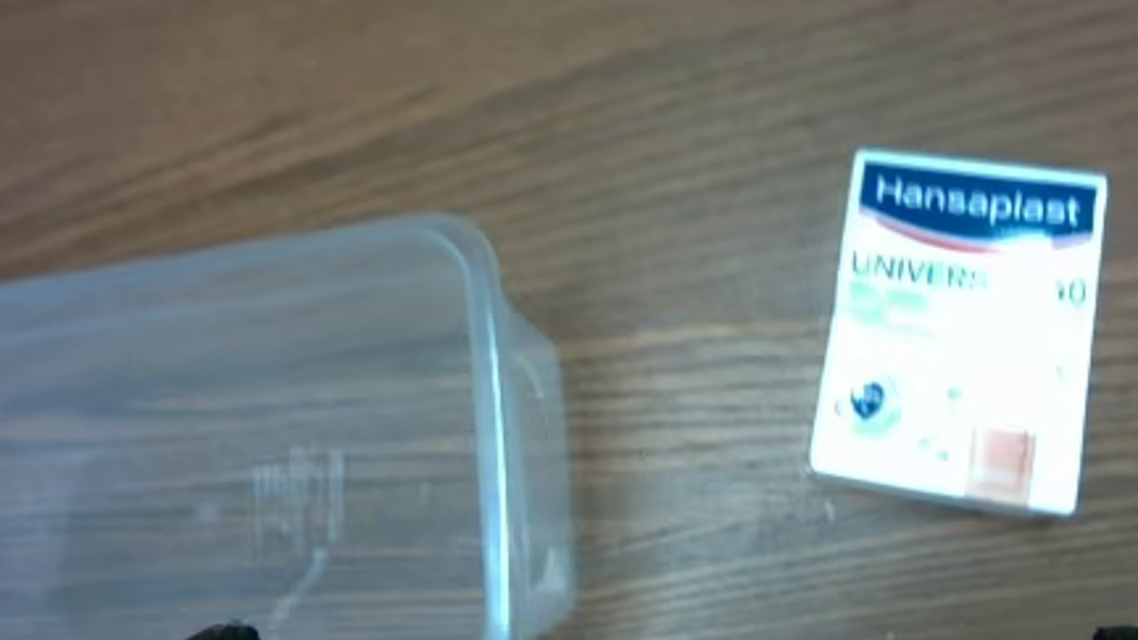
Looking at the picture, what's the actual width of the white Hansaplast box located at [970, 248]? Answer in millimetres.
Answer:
78 millimetres, roughly.
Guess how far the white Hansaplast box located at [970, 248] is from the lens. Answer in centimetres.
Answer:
Its depth is about 27.3 centimetres.
